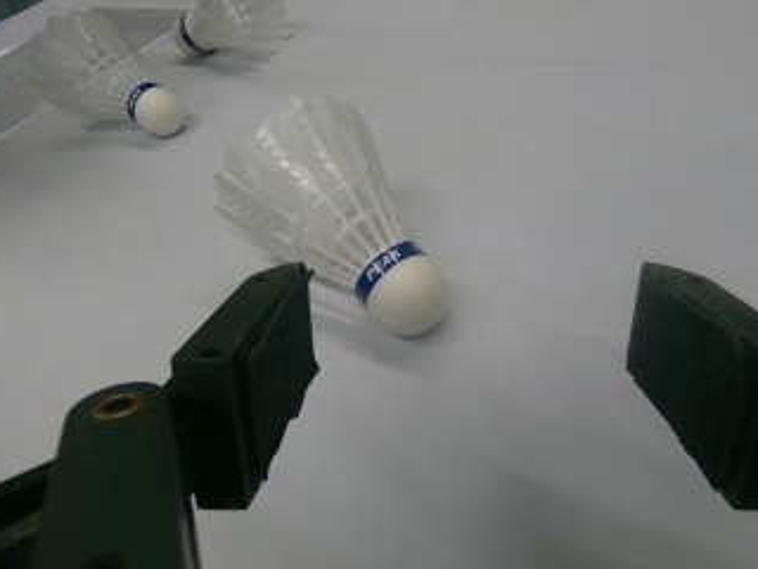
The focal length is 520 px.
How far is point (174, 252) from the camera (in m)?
0.217
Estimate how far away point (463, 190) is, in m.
0.212
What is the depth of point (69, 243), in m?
0.235
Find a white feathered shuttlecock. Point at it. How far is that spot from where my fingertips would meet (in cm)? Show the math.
Where the fingertips would meet: pixel (471, 314), depth ≈ 11.2 cm
White feathered shuttlecock: pixel (299, 183), depth ≈ 16.0 cm
Ahead = object depth − fingertip depth = 16.0 − 11.2 = 4.8 cm
Right of the fingertips ≈ -4.9 cm
Down from the fingertips ≈ -3.8 cm
Distance = √(ahead² + right² + down²) = √(4.8² + (-4.9)² + (-3.8)²) = 7.8 cm
